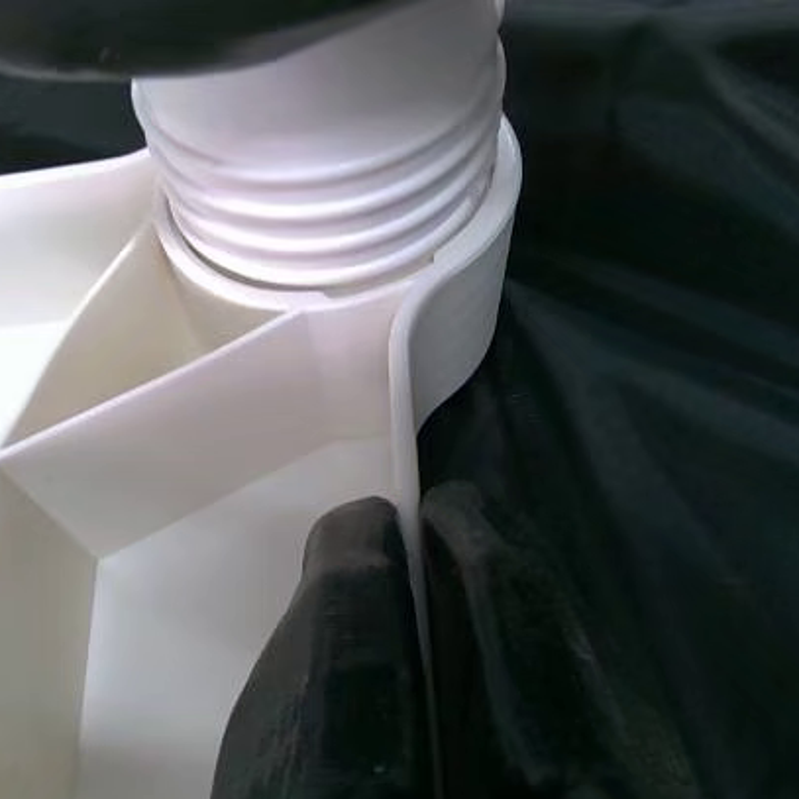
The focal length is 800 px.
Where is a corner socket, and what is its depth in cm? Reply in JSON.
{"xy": [340, 185], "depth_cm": 9.9}
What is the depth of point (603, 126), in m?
0.169
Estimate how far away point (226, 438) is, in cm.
13.3
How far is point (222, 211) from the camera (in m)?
0.109
